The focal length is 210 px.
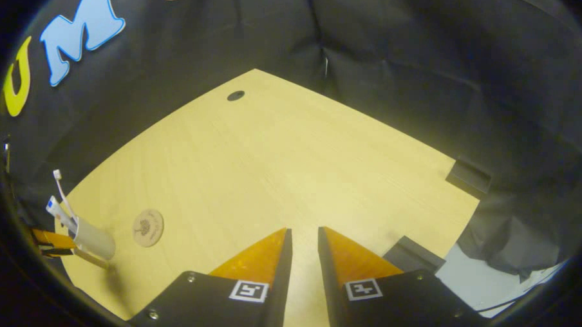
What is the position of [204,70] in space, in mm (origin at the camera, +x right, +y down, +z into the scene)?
(-299, -357, 618)

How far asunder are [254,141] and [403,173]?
0.287m

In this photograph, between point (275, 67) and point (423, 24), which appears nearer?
point (423, 24)

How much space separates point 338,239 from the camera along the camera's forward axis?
0.125 meters

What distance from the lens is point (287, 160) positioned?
369 mm

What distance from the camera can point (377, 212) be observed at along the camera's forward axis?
265 millimetres

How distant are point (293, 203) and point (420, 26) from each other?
56.0 centimetres

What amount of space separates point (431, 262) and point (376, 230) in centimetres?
9.1

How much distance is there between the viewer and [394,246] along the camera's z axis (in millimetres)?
213

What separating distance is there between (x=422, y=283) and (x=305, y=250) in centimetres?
20.7

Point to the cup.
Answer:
(92, 239)

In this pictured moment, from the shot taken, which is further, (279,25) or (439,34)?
(279,25)

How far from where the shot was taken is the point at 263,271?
9.0cm

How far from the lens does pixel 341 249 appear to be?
0.112 meters

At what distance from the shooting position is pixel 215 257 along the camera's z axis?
26.8 cm

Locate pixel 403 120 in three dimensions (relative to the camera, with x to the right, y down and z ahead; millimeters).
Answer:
(391, -170, 647)

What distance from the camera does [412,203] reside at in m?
0.258
